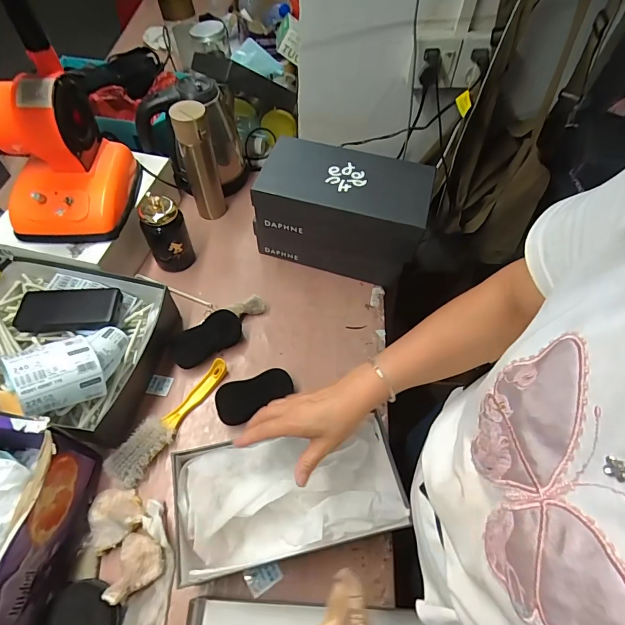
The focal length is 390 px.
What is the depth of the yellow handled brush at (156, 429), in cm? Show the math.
Opposite edges: (226, 364), (113, 481)
True span across the view ≈ 25.8 cm
Span in pixels = √((226 − 113)² + (481 − 364)²) = 163 px
Depth = focal length × true span / span in pixels = 390 × 25.8 / 163 = 61.7 cm
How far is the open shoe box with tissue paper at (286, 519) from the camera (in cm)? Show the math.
Opposite edges: (176, 525), (400, 478)
True span across the view ≈ 31.7 cm
Span in pixels = √((400 − 176)² + (525 − 478)²) = 229 px
Depth = focal length × true span / span in pixels = 390 × 31.7 / 229 = 54.0 cm
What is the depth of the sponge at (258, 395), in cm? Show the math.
Opposite edges: (216, 409), (294, 385)
True span across the view ≈ 13.5 cm
Span in pixels = √((294 − 216)² + (409 − 385)²) = 82 px
Depth = focal length × true span / span in pixels = 390 × 13.5 / 82 = 64.2 cm
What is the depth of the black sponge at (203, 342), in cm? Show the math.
Opposite edges: (172, 357), (241, 319)
True span across the view ≈ 14.0 cm
Span in pixels = √((241 − 172)² + (357 − 319)²) = 79 px
Depth = focal length × true span / span in pixels = 390 × 14.0 / 79 = 69.1 cm
